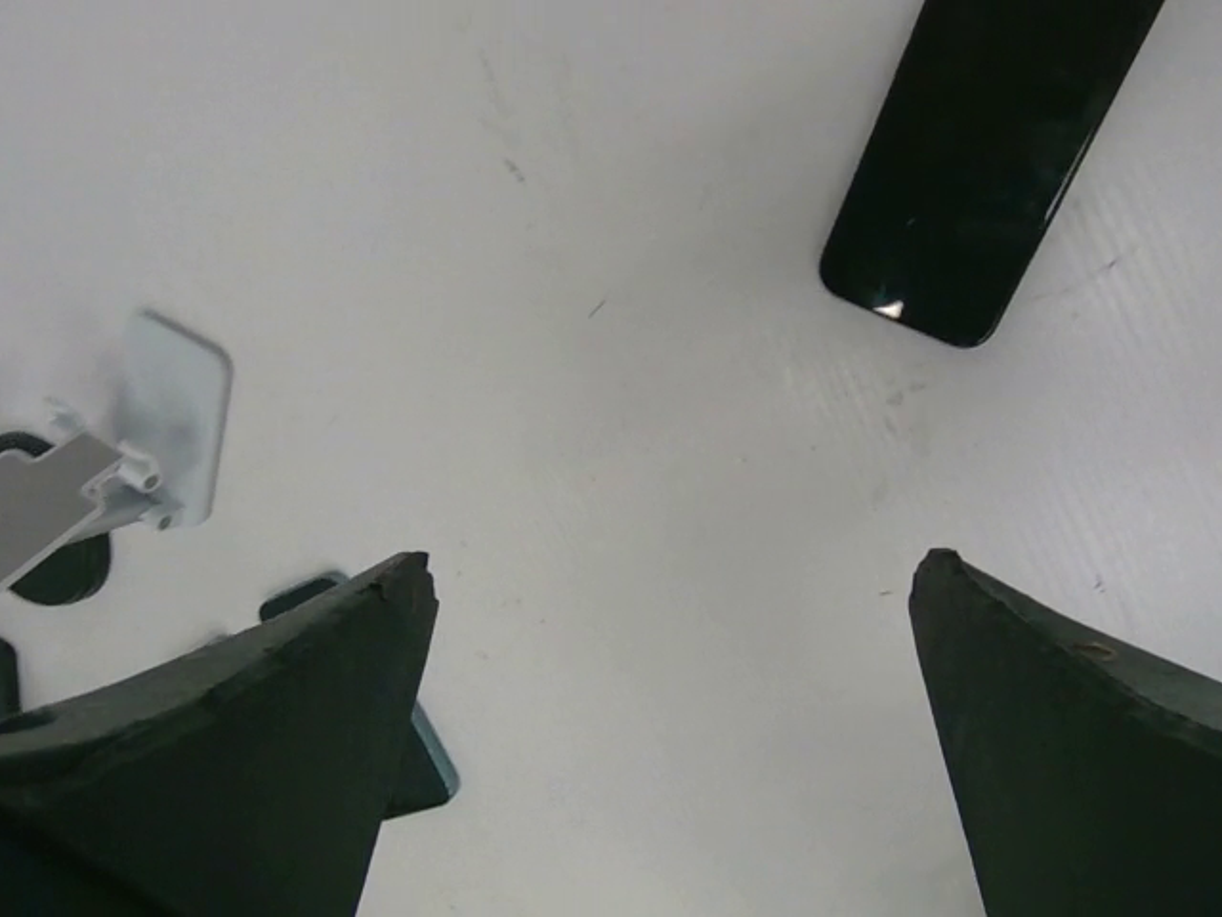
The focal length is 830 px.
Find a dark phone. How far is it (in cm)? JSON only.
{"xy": [1014, 65], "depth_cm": 27.9}
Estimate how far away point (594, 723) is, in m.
0.427
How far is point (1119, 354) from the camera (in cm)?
30.2
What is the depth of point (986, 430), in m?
0.325
